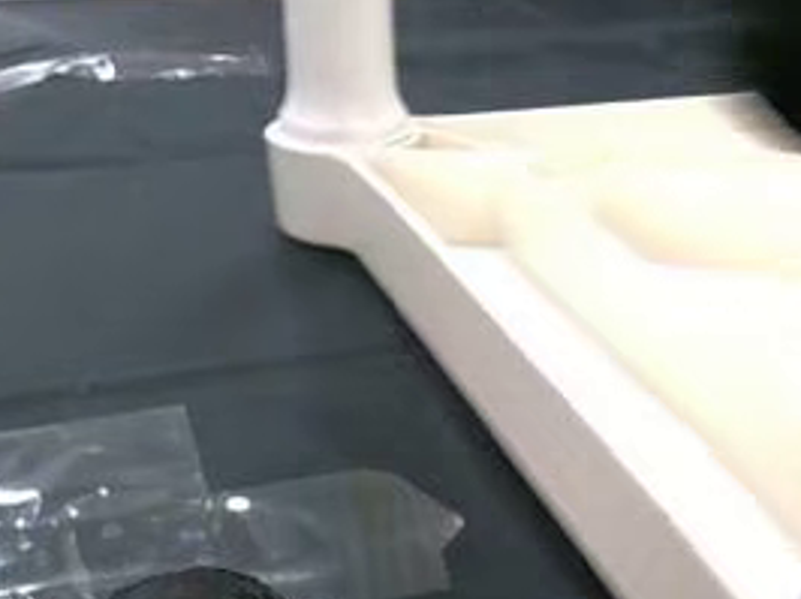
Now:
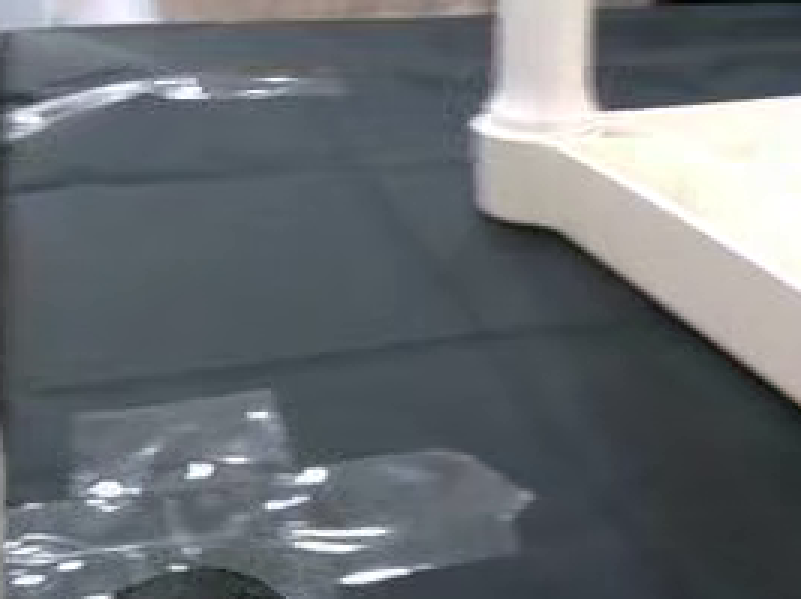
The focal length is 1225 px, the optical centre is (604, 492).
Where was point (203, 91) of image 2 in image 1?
[118, 71]
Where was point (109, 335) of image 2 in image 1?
[12, 343]
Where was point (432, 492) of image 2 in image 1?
[355, 518]
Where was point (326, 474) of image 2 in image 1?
[241, 500]
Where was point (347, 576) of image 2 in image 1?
out of view
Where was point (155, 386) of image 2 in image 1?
[58, 401]
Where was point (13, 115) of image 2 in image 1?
out of view
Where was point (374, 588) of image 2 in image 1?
out of view
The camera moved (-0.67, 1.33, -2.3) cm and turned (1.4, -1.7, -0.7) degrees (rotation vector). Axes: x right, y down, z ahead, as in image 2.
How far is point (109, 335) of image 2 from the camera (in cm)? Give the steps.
Match in image 1: (12, 343)
Lens distortion: small
Without the rotation = (12, 343) rotated by (-1.4, 1.7, 0.7) degrees = (59, 368)
Disparity in x = 59 - 109 = -50 px
Pixels from centre = 59 - 604 = -545 px
Depth = (focal length * move right - pixels from centre * move ahead) / disparity = (1225 * (-0.67) - (-545) * (-2.3)) / (-50) = (-820.75 - 1253.5) / (-50) = -2074.25 / (-50) = 41.5 cm
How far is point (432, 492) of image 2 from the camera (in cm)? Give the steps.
Match in image 1: (355, 518)
Lens distortion: small
Without the rotation = (355, 518) rotated by (-1.4, 1.7, 0.7) degrees = (392, 545)
Disparity in y = 545 - 492 = 53 px
Pixels from centre = 545 - 492 = 53 px
Depth = (focal length * move down - pixels from centre * move ahead) / disparity = (1225 * 1.33 - 53 * (-2.3)) / 53 = (1629.25 - (-121.9)) / 53 = 1751.15 / 53 = 33.0 cm
